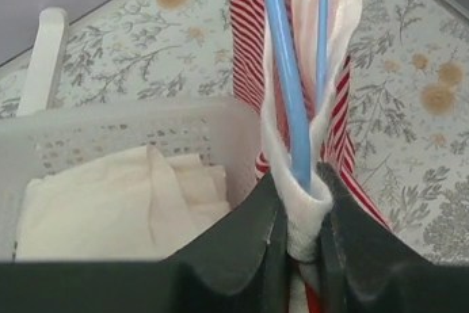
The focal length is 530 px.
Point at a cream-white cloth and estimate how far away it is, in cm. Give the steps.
Pixel: (137, 203)
Edges: (23, 203), (227, 203)
Size in the image = 227 - 23 = 204 px
Real size: about 18.9 cm
Depth = focal length * real size / size in the image = 530 * 18.9 / 204 = 49.1 cm
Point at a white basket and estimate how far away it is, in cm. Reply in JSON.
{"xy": [11, 151], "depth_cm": 48.0}
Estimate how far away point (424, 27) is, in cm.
67.5
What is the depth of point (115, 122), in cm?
48.4
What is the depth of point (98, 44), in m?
0.64
